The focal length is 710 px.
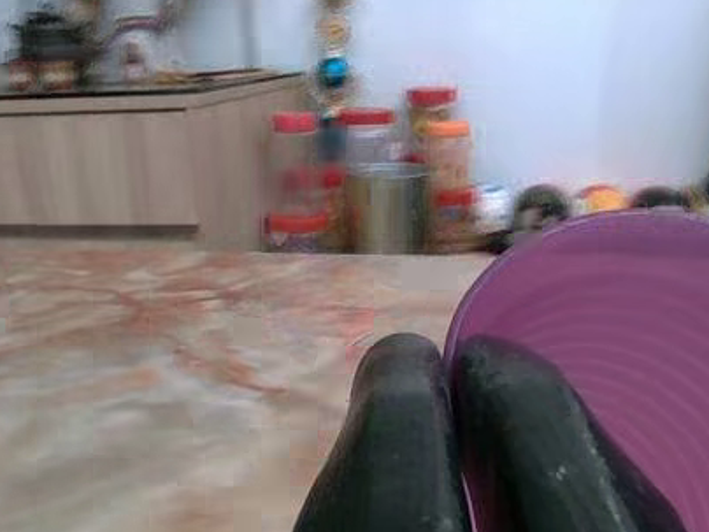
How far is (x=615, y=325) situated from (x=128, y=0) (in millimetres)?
1179

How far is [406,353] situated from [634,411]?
0.07 metres

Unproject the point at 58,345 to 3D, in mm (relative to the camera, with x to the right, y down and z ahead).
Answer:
(-225, 61, 545)

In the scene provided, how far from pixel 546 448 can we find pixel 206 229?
2.903ft

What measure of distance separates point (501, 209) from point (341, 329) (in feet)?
2.69

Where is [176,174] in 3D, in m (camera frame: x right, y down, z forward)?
(-0.221, -0.111, 0.898)

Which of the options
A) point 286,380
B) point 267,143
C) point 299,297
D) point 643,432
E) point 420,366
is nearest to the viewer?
point 420,366

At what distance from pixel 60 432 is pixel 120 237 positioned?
55.7cm

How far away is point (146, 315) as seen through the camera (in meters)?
0.60

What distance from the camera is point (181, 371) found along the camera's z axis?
1.608 ft

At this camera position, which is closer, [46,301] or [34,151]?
[46,301]

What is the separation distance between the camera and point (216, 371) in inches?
19.20

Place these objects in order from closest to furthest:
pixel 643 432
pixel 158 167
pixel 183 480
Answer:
pixel 643 432 < pixel 183 480 < pixel 158 167

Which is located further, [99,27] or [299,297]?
[99,27]

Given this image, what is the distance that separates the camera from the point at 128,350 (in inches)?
20.79

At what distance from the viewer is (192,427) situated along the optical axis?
1.361 feet

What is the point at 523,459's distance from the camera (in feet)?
0.21

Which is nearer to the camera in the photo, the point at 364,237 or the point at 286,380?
the point at 286,380

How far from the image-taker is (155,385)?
18.54 inches

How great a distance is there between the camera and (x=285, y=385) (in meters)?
0.46

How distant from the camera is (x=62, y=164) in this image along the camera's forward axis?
0.92 metres

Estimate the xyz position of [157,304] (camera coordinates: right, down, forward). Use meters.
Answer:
(-0.172, 0.035, 0.625)

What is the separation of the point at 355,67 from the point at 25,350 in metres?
0.97
